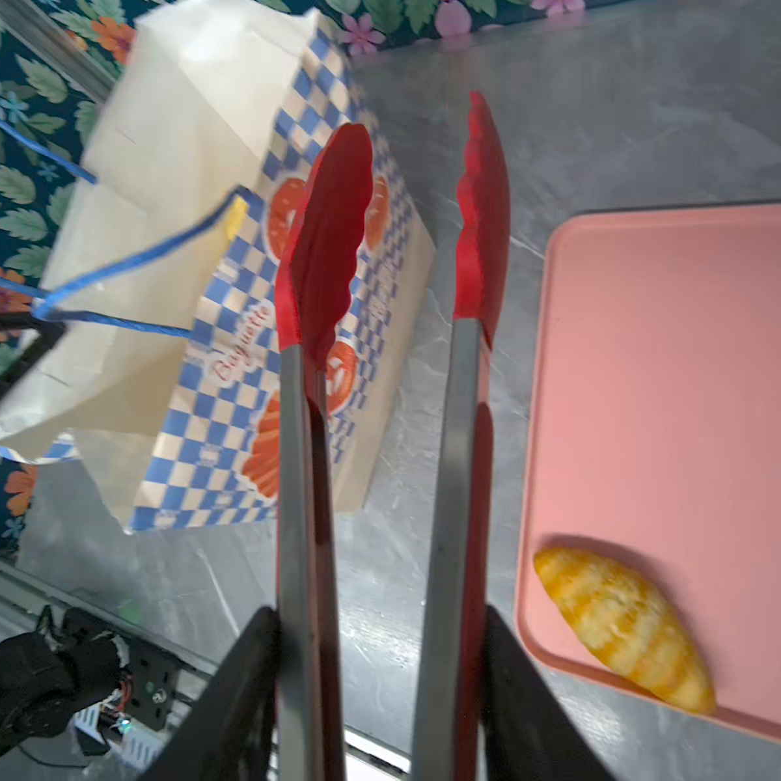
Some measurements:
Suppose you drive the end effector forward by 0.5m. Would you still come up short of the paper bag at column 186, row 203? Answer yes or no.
No.
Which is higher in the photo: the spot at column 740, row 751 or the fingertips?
The fingertips.
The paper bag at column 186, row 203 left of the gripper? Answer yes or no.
Yes.
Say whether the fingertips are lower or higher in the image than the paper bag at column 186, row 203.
Lower.
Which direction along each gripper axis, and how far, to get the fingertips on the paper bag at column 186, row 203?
Left 0.145m, up 0.047m, forward 0.309m.
